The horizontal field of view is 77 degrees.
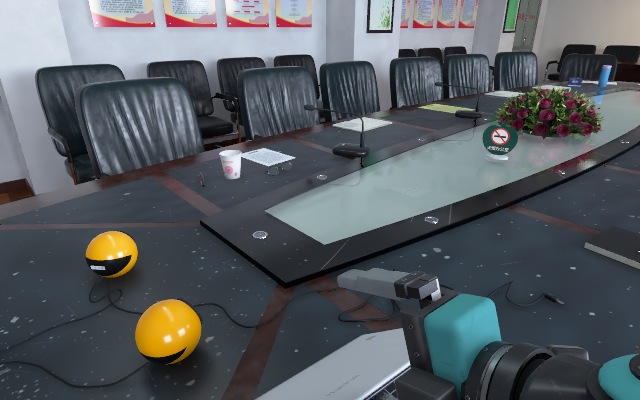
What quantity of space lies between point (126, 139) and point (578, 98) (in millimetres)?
2120

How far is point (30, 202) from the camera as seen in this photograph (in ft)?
3.966

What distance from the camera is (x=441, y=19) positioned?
6414mm

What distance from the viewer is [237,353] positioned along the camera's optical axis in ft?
2.117

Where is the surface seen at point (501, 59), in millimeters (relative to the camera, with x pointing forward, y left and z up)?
(4018, -1827, 1414)

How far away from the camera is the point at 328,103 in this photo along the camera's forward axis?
109.40 inches

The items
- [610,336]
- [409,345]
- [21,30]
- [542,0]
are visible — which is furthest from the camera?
[542,0]

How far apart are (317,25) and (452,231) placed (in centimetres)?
446.3

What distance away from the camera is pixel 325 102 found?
279.7 centimetres

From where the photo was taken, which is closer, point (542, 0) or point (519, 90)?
point (519, 90)

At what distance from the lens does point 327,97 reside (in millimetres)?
2770

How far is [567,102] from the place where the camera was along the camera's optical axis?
5.886 feet

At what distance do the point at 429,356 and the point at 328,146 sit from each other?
154.7 cm

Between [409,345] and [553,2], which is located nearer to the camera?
[409,345]

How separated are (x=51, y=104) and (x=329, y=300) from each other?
2.590 metres

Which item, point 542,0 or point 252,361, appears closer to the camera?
point 252,361

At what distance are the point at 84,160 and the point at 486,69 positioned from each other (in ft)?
11.491

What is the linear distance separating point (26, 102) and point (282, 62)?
2.420 meters

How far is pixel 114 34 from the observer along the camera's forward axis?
11.476 feet

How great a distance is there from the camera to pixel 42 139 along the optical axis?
2960mm

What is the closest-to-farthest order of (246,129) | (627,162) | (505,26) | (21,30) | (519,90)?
(627,162), (246,129), (21,30), (519,90), (505,26)

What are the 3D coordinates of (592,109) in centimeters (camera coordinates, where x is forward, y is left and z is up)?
(185.4, -126.6, 42.0)

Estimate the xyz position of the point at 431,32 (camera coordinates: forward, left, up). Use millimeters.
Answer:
(6380, -1782, 2677)
